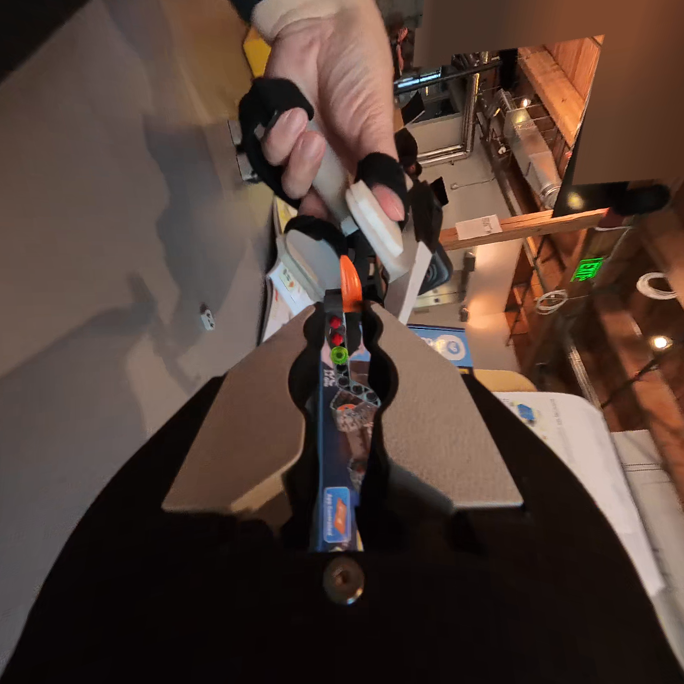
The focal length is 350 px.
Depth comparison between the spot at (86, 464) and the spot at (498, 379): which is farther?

the spot at (498, 379)

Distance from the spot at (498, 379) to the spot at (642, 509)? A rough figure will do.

451 cm

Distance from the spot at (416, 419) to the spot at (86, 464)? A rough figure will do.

15 cm

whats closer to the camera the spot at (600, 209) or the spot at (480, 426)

the spot at (480, 426)

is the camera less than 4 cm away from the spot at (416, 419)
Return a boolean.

false

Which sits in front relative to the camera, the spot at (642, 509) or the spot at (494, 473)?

the spot at (494, 473)

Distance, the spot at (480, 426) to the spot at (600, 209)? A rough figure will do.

470 cm

